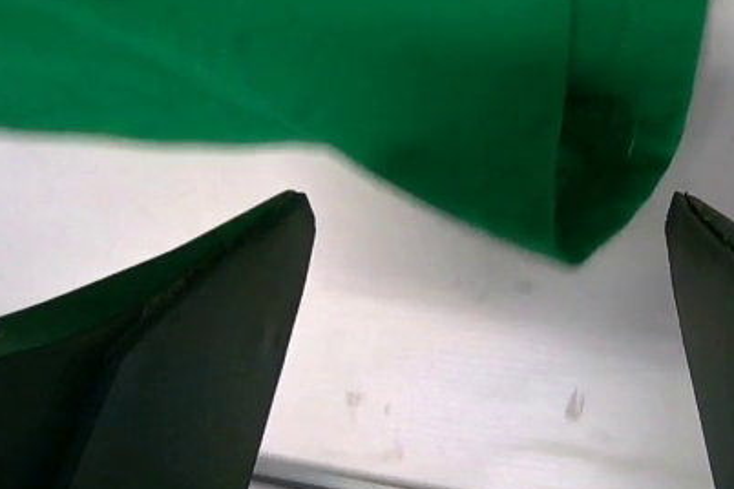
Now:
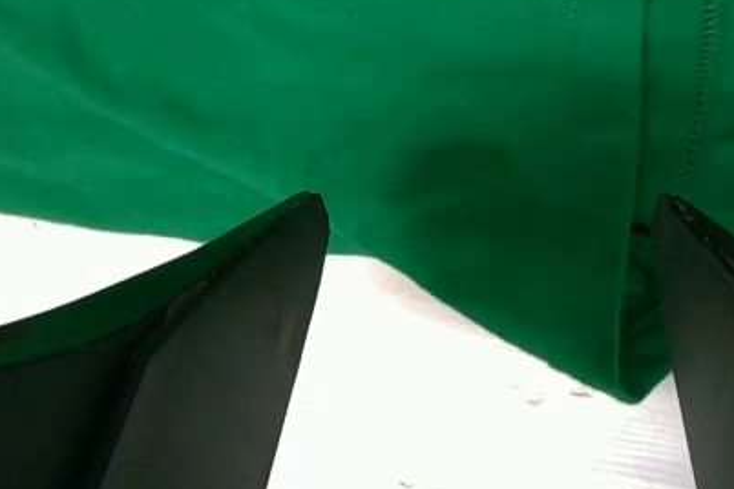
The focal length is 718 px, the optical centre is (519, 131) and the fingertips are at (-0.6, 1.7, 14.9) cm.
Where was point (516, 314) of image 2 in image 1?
[454, 186]
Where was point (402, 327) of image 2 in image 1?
[348, 212]
